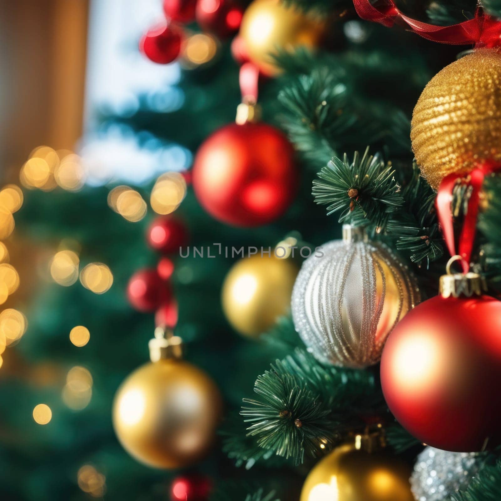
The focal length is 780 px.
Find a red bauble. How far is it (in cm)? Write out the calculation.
Position in the image: (245, 174)
Edge pixels: (203, 206), (288, 142)
Span in pixels = √((288 − 203)² + (206 − 142)²) = 106 px
True span ≈ 6.8 cm
Depth = focal length × true span / span in pixels = 780 × 6.8 / 106 = 50.0 cm
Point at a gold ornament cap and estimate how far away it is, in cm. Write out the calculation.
Position in the image: (461, 282)
Edge pixels: (440, 278), (486, 287)
Span in pixels = √((486 − 440)² + (287 − 278)²) = 47 px
True span ≈ 2.1 cm
Depth = focal length × true span / span in pixels = 780 × 2.1 / 47 = 34.9 cm
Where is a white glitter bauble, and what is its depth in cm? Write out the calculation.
Position in the image: (350, 300)
Edge pixels: (327, 362), (374, 242)
Span in pixels = √((374 − 327)² + (362 − 242)²) = 129 px
True span ≈ 6.7 cm
Depth = focal length × true span / span in pixels = 780 × 6.7 / 129 = 40.5 cm
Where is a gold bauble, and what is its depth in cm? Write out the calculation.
Position in the image: (167, 414)
Edge pixels: (140, 461), (195, 367)
Span in pixels = √((195 − 140)² + (461 − 367)²) = 109 px
True span ≈ 7.0 cm
Depth = focal length × true span / span in pixels = 780 × 7.0 / 109 = 50.1 cm
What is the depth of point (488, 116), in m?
0.347
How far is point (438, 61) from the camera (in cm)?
49.5
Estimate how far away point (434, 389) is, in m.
0.339
